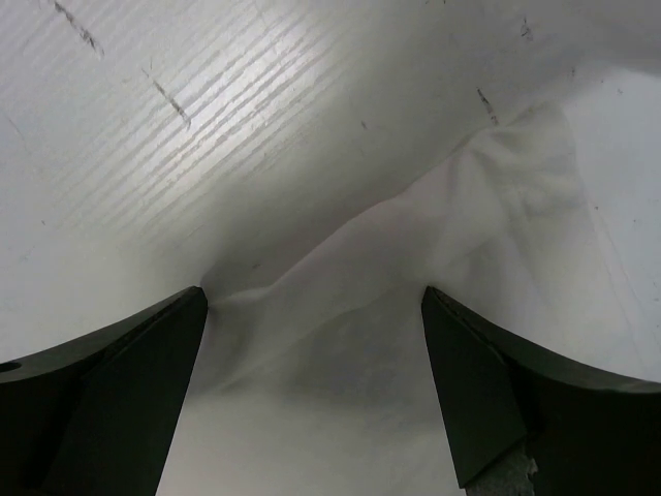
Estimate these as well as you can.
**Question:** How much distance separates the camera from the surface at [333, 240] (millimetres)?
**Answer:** About 145 mm

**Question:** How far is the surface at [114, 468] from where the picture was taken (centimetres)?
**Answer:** About 8.8 cm

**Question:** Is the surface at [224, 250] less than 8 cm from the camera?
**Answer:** Nope

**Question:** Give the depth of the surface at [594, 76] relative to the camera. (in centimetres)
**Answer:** About 13.1 cm

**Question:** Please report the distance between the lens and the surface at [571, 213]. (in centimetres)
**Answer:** About 14.5 cm

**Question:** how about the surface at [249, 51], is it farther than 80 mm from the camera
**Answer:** Yep

